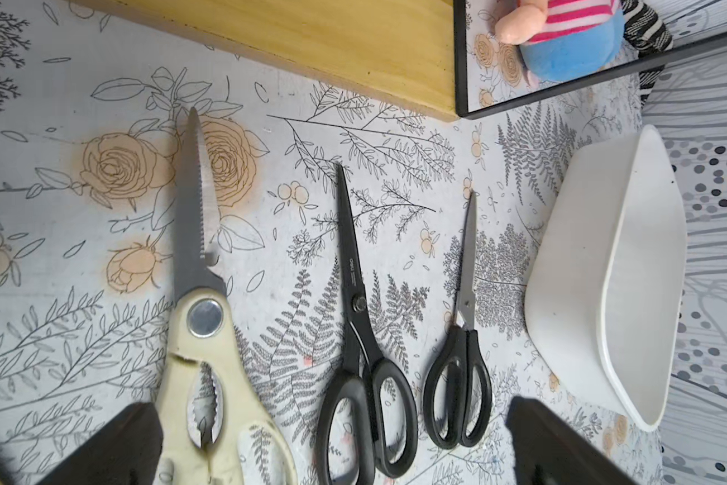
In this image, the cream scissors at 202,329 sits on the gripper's left.
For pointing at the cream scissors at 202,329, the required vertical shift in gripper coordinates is down.
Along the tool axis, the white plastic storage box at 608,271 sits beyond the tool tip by 168 mm.
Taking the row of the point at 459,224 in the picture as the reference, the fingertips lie below it.
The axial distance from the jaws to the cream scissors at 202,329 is 57 mm.
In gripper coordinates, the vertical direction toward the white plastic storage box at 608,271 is down.
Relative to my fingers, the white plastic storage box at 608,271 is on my right.
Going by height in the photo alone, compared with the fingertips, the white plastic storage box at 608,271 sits higher.
